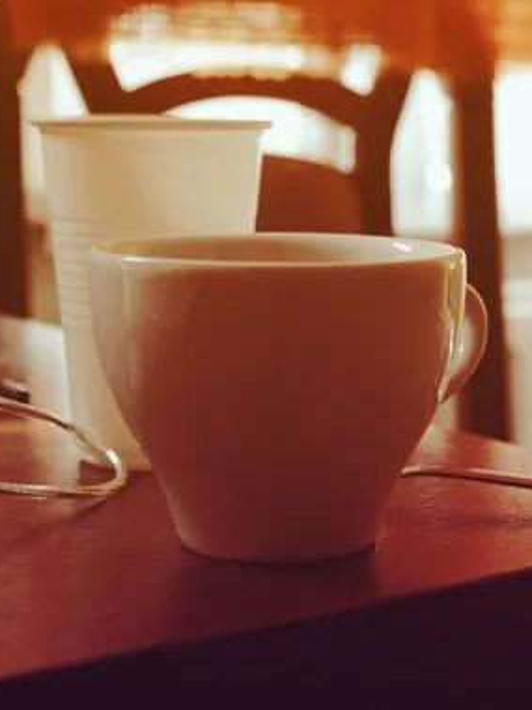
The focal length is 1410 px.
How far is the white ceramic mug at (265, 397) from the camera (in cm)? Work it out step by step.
Edge pixels: (93, 333), (486, 333)
Actual size ≈ 10.2 cm
Size in pixels = 486 − 93 = 393 px
Depth = focal length × actual size / size in pixels = 1410 × 10.2 / 393 = 36.6 cm
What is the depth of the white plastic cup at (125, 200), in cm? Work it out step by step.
Edge pixels: (145, 115), (145, 470)
Actual size ≈ 12.2 cm
Size in pixels = 470 − 115 = 355 px
Depth = focal length × actual size / size in pixels = 1410 × 12.2 / 355 = 48.5 cm
